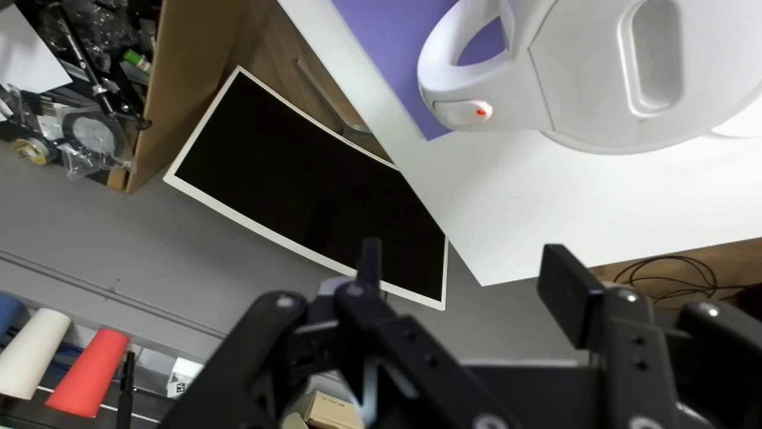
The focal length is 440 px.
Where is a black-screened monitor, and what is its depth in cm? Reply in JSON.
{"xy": [309, 185], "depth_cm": 111.1}
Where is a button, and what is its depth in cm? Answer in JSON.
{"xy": [458, 111], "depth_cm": 23.6}
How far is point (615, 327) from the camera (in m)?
0.099
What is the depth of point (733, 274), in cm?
165.8
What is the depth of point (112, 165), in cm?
91.9
